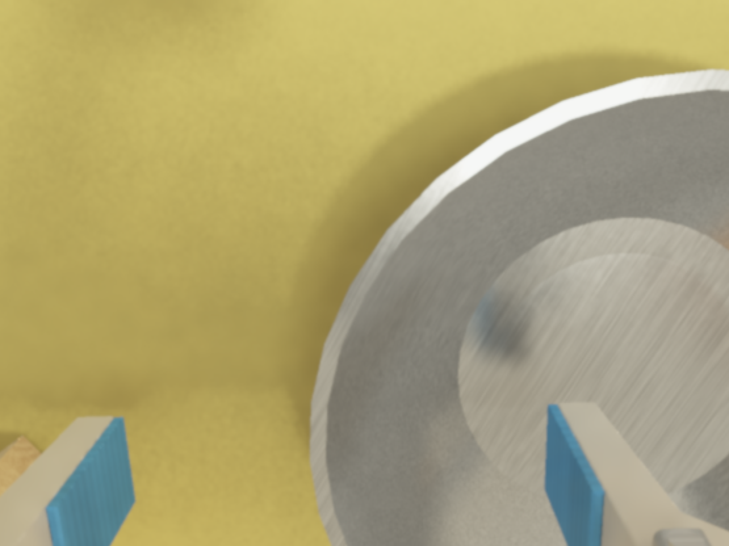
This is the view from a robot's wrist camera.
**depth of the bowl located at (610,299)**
160 millimeters.

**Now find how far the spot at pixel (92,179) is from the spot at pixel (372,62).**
68 millimeters.

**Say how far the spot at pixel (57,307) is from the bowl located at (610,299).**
130 millimeters.

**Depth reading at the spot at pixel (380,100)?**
152 millimeters.

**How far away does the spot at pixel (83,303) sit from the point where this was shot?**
167 millimeters.

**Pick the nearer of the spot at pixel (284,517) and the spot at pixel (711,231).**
The spot at pixel (711,231).

